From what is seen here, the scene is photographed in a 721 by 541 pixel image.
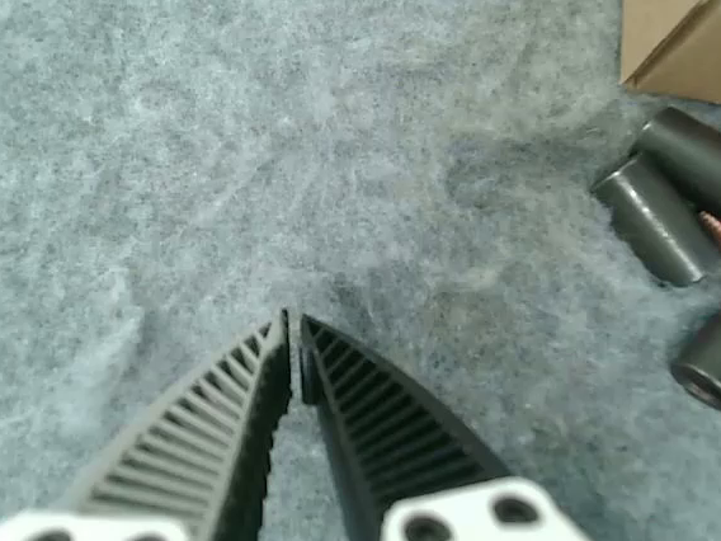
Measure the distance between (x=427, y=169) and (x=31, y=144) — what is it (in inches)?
4.61

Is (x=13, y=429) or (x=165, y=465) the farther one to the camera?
(x=13, y=429)

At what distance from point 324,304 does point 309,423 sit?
0.032 metres

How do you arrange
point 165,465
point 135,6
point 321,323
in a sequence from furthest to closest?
point 135,6 > point 321,323 > point 165,465

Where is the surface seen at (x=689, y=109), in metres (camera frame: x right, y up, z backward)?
(0.095, 0.046, -0.167)

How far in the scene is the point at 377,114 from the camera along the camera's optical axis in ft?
0.558

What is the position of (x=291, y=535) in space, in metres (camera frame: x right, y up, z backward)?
(-0.017, -0.066, -0.143)

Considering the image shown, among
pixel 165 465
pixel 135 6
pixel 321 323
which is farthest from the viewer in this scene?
pixel 135 6

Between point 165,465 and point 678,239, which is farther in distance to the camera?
point 678,239

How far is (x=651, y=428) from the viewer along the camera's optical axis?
0.488 feet

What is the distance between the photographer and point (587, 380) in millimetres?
150

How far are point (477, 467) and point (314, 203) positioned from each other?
0.097 m

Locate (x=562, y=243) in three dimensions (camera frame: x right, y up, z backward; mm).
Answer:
(56, 8, -159)

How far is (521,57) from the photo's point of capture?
0.171m

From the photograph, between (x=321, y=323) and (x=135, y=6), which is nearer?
(x=321, y=323)

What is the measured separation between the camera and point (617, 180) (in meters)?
0.148

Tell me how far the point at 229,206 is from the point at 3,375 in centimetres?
7.4

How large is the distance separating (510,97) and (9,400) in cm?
16.1

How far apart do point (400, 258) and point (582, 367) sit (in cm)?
5.5

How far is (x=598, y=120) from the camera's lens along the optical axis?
166 millimetres

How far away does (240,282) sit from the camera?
15.8cm

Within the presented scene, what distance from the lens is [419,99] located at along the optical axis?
17.1cm

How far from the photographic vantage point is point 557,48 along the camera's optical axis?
171 millimetres
